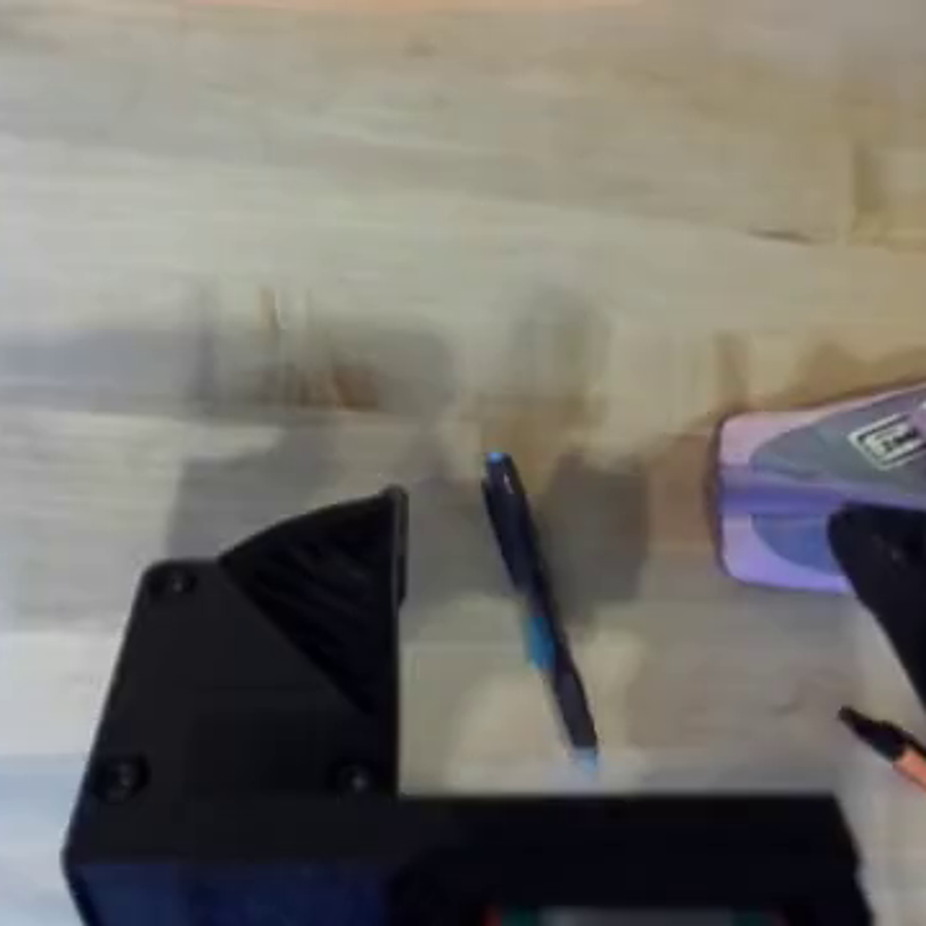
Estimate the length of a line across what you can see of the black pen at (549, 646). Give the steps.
True size ≈ 13.5 cm
Endpoints: (492, 455), (584, 763)
Size in pixels = √((584 - 492)² + (763 - 455)²) = 321 px
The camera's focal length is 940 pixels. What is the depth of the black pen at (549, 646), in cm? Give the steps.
Distance = focal length × true size / size in pixels = 940 × 13.5 / 321 = 39.5 cm
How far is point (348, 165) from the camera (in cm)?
37.5
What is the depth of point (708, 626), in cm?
40.5
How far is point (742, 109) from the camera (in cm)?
41.7
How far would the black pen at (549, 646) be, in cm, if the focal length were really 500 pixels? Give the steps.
Distance = focal length × true size / size in pixels = 500 × 13.5 / 321 = 21.0 cm
